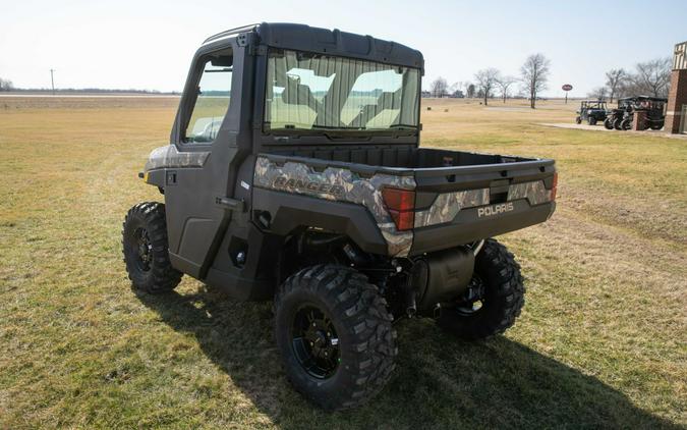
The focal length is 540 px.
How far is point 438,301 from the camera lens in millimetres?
3803

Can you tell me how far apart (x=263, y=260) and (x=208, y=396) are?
0.99m

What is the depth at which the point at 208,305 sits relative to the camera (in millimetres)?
5094

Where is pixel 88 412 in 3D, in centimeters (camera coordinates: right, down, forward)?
(-160, 123, 336)

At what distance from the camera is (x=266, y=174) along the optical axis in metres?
3.65

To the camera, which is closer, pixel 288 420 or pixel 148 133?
pixel 288 420

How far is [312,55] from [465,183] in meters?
1.58

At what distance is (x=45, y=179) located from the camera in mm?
12484

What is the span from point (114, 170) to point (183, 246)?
36.1ft

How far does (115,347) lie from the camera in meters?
4.19

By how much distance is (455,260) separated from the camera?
376 centimetres

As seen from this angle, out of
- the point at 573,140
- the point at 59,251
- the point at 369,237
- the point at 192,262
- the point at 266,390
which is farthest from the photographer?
the point at 573,140

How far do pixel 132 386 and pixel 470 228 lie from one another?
2.49 m

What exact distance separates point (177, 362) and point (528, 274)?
408cm

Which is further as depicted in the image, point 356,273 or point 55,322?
point 55,322

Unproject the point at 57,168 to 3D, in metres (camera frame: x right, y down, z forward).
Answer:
(-7.70, -1.25, 14.42)

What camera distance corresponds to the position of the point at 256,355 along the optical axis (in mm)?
4141

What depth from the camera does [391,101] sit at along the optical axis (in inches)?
181

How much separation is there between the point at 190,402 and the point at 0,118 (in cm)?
4184

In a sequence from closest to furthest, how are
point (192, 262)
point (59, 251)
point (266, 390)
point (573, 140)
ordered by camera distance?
1. point (266, 390)
2. point (192, 262)
3. point (59, 251)
4. point (573, 140)

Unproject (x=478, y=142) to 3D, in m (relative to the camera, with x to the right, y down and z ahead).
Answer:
(5.87, -3.16, 23.25)

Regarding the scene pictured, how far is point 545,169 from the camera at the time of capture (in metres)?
3.80
